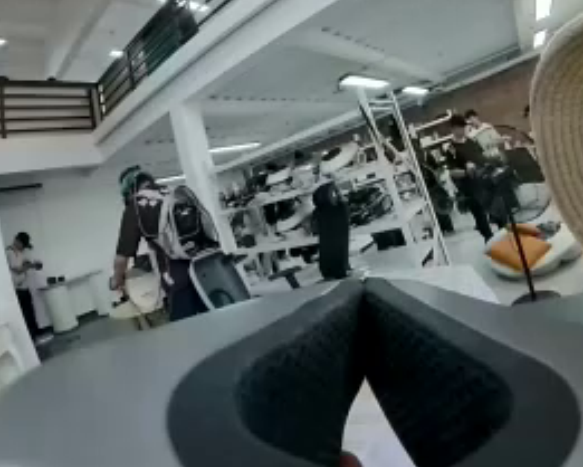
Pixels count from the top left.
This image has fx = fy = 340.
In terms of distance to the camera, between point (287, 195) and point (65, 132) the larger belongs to point (65, 132).
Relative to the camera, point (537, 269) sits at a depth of 253 centimetres.
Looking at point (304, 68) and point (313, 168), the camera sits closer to point (313, 168).
